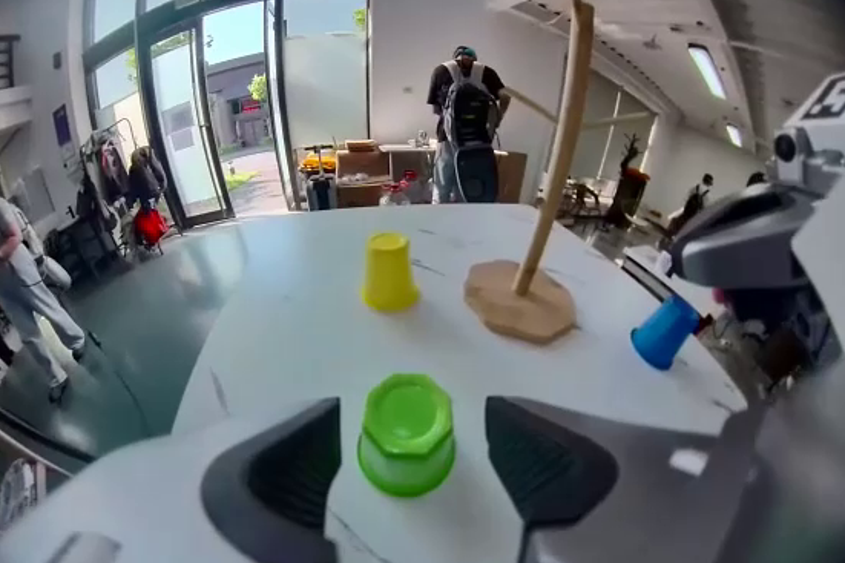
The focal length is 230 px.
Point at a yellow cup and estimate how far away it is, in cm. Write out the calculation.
Location: (390, 286)
Edges: (365, 272), (411, 272)
Size in pixels = 411 - 365 = 46 px
True size: about 5.4 cm
Depth = focal length * true size / size in pixels = 230 * 5.4 / 46 = 27.0 cm
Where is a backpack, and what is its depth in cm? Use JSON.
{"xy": [471, 112], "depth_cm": 128.0}
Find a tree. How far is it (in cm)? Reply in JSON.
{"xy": [259, 89], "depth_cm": 179.1}
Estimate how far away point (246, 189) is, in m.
2.378
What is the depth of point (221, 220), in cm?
236.5
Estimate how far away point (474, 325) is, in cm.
27.1
